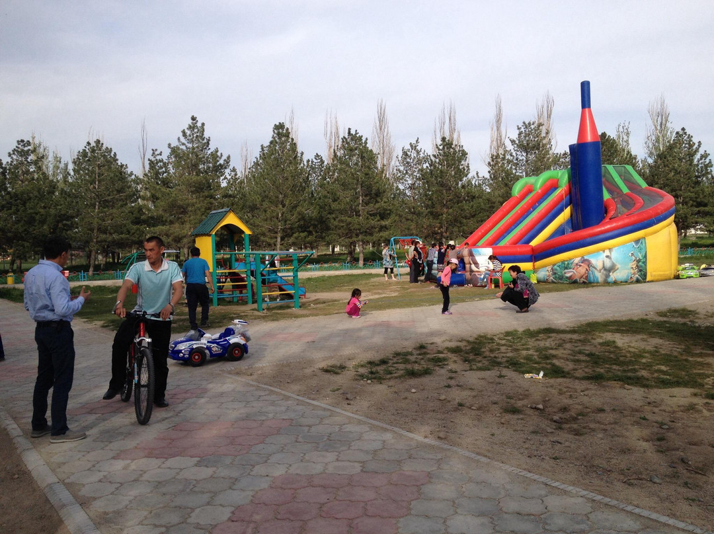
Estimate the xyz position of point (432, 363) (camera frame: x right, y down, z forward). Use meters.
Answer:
(1.06, 1.36, 7.99)

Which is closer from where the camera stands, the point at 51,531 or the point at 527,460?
the point at 51,531

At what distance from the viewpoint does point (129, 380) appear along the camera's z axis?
612 centimetres

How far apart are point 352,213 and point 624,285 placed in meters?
25.1

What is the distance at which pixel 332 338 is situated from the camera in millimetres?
10117

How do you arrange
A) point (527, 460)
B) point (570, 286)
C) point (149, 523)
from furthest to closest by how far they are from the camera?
point (570, 286) → point (527, 460) → point (149, 523)

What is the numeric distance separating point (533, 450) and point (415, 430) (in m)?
1.05

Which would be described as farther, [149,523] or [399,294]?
[399,294]

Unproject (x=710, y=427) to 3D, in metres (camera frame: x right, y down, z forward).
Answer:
(3.17, 1.44, 5.05)

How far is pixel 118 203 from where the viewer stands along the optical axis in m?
41.4

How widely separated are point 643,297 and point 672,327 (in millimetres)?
4796

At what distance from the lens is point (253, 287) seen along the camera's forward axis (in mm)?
19516

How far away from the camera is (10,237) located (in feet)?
112

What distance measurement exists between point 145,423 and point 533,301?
9548 millimetres

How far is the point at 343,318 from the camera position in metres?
12.9

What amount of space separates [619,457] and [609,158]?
44309 mm

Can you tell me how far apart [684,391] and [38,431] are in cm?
658

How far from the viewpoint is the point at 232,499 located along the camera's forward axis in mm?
3732

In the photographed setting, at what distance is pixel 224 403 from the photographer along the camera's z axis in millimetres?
6066

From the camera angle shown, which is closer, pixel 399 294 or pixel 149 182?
pixel 399 294

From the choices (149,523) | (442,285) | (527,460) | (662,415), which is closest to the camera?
(149,523)

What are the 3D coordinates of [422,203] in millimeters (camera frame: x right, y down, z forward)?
(5042, -4889, 43656)

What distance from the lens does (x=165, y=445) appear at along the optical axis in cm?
480
